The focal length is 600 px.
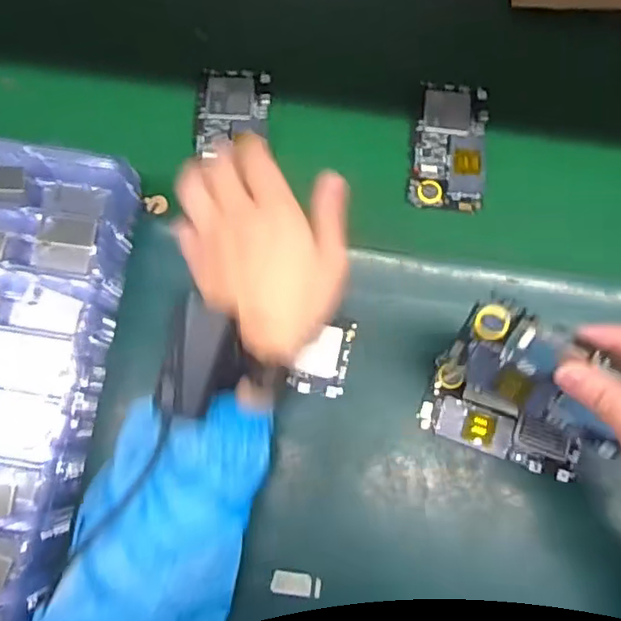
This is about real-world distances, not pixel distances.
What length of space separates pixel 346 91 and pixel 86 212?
320 mm

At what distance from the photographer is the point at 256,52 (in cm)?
60.0

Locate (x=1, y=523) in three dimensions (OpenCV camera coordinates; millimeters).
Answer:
(-218, 150, 424)

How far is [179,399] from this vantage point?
325mm

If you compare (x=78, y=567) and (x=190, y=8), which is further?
(x=190, y=8)

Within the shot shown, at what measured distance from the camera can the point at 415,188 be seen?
528 mm

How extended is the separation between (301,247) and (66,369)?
204 millimetres

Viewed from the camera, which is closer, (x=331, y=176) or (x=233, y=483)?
(x=233, y=483)

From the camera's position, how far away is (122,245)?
48.7 centimetres

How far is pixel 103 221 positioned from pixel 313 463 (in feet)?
0.824

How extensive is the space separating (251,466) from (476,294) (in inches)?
9.26

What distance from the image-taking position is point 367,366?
48.8 cm

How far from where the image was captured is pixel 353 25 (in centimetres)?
62.2

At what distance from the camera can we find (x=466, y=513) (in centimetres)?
46.3

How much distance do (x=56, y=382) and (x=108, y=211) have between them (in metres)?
0.138

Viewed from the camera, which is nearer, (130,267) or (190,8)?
(130,267)

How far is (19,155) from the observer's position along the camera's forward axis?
1.559 feet

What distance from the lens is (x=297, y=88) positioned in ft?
2.064

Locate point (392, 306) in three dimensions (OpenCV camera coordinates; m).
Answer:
(0.067, -0.004, 0.494)

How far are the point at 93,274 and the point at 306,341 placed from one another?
0.171m

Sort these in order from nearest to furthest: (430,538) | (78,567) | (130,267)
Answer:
(78,567), (430,538), (130,267)

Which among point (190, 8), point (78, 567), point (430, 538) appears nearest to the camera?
point (78, 567)

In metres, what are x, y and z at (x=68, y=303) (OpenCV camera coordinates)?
(-0.186, -0.005, 0.462)
